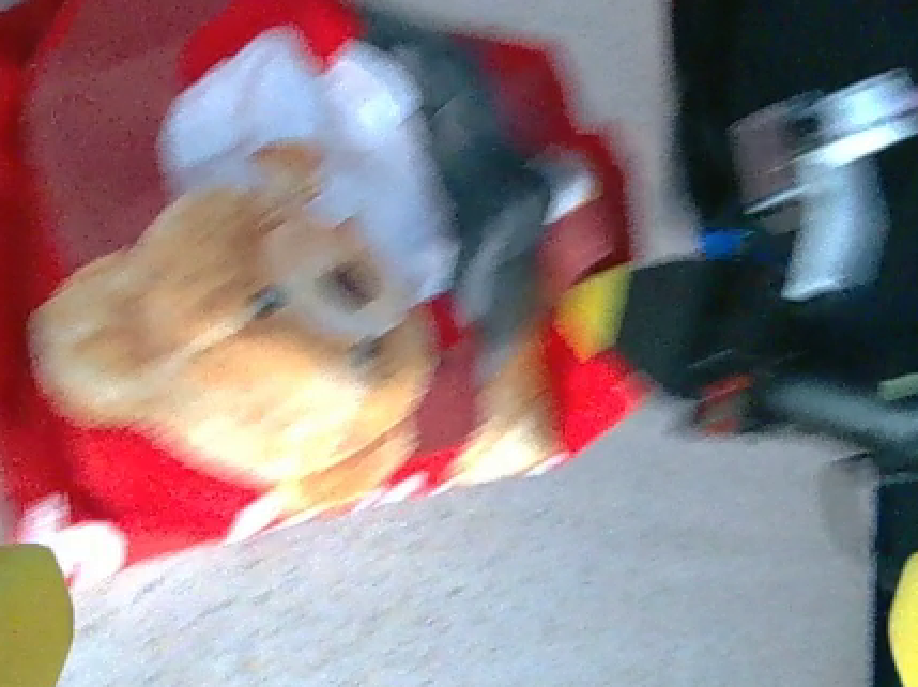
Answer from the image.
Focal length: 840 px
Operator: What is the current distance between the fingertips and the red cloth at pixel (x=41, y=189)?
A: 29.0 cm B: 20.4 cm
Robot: B
